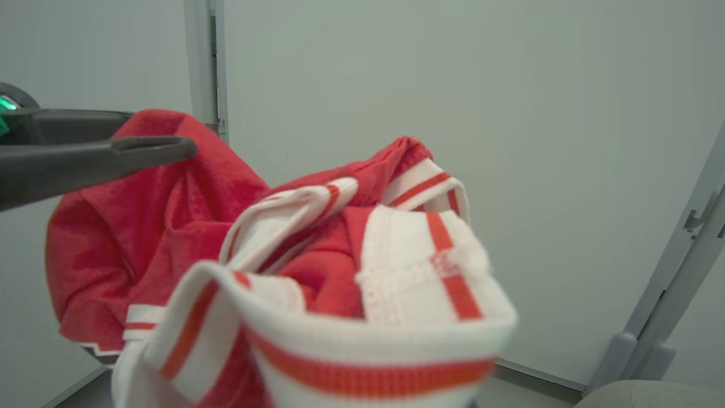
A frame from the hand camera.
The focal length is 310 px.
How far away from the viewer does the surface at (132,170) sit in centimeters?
13.4 centimeters.
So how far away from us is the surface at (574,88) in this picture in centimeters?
50.1 centimeters.
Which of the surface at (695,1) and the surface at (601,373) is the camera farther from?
The surface at (601,373).
